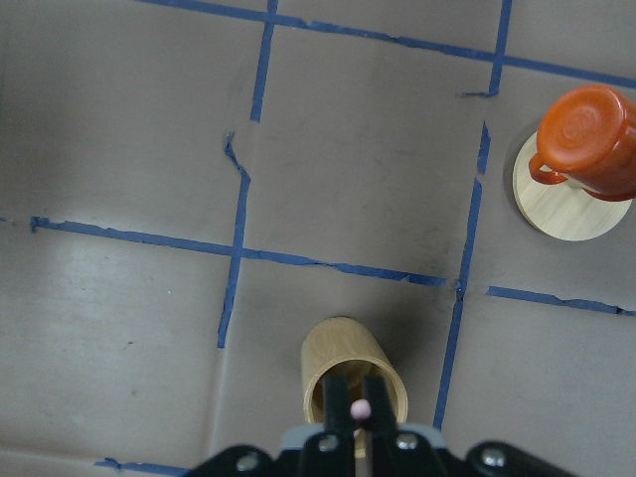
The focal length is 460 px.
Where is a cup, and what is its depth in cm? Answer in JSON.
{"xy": [586, 136], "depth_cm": 32.1}
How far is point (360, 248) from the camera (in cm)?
47.4
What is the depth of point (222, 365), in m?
0.475
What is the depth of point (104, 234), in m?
0.462
